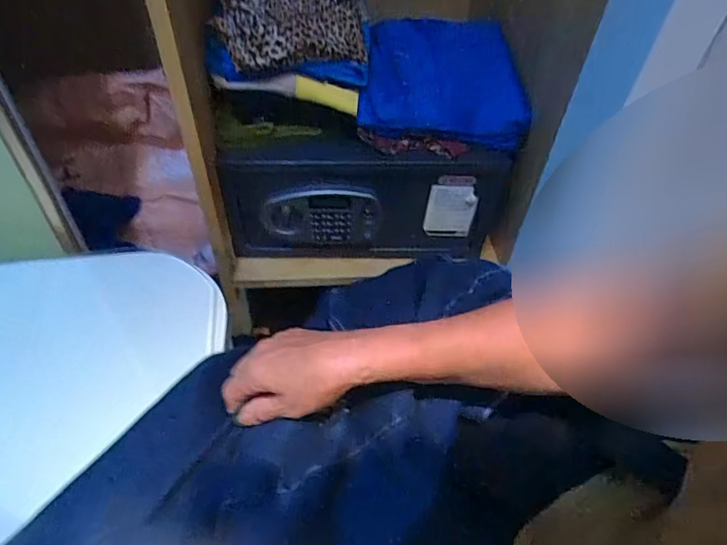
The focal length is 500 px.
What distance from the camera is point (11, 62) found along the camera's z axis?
2.023 feet

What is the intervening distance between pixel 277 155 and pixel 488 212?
0.316m

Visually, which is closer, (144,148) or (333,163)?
(333,163)

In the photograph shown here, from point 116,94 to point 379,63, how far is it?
0.371 metres

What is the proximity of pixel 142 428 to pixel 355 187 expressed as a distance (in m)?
0.412

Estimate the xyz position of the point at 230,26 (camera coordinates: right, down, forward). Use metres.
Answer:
(-0.155, -0.285, 0.567)

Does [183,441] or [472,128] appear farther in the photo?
[472,128]

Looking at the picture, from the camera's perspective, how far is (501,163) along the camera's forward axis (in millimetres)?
678

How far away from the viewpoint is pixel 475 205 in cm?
72.3

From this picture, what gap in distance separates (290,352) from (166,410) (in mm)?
142

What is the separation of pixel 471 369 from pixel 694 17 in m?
0.334

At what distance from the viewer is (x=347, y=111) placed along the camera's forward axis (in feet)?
2.132

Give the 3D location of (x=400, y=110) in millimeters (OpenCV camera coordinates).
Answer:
(46, -211, 656)

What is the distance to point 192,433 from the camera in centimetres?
41.5

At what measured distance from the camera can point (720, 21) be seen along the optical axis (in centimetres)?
43.4

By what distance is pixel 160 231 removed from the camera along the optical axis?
2.511 feet

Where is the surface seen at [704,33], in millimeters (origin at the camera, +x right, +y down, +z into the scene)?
(276, -196, 440)

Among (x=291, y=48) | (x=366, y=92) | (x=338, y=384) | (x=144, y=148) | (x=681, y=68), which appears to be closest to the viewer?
(x=338, y=384)

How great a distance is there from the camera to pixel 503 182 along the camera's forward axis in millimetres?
703

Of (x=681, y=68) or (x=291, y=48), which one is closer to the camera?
(x=681, y=68)

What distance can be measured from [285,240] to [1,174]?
0.368m

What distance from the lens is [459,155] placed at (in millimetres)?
671

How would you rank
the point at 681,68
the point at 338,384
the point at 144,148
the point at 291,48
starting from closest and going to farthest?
the point at 338,384 → the point at 681,68 → the point at 291,48 → the point at 144,148
